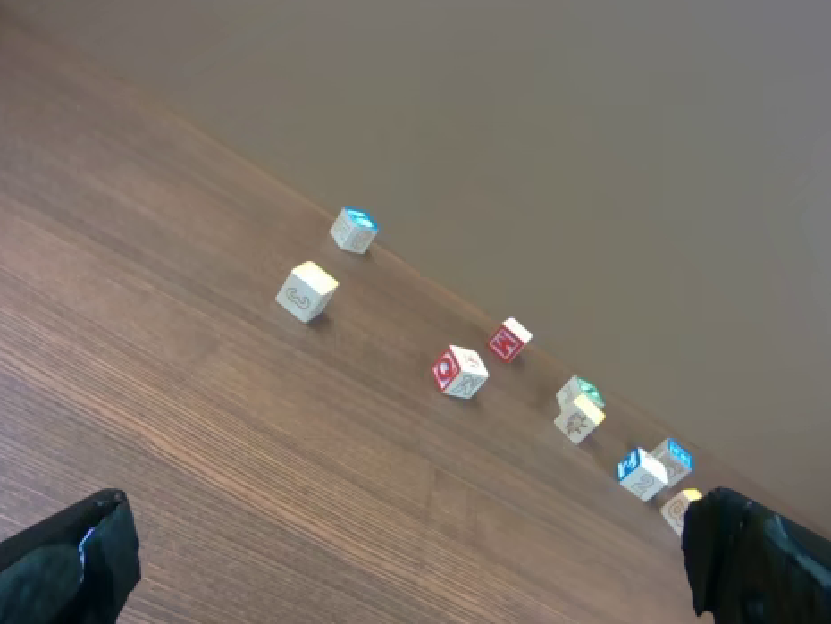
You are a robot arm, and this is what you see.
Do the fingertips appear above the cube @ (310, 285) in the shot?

No.

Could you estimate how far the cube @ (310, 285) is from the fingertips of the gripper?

34.1 centimeters.

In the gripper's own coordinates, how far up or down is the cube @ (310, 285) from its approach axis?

9.5 centimeters down.

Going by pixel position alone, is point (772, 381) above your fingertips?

Yes.

